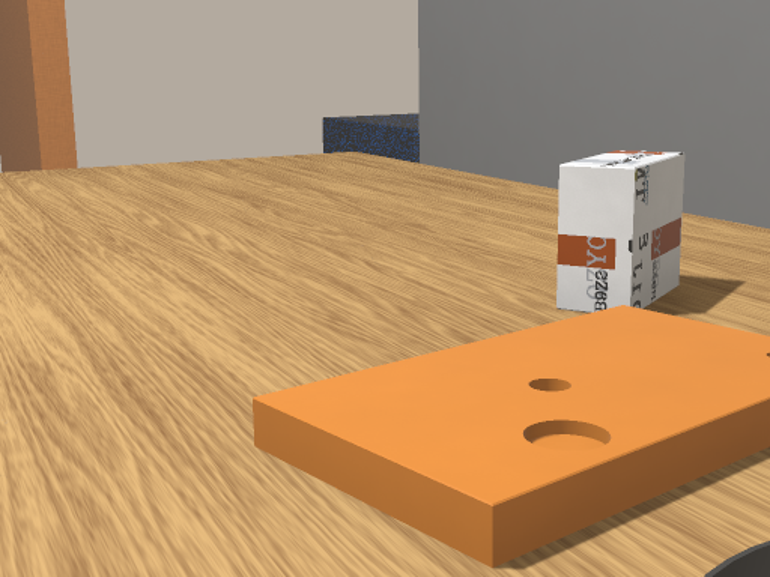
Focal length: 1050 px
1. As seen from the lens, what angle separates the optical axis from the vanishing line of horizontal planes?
About 13 degrees.
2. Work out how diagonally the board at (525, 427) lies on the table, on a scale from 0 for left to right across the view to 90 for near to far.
About 39 degrees.
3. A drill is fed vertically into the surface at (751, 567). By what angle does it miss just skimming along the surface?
About 22 degrees.
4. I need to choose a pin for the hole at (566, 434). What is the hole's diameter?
About 2.8 cm.
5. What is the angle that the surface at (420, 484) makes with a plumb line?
About 0 degrees.
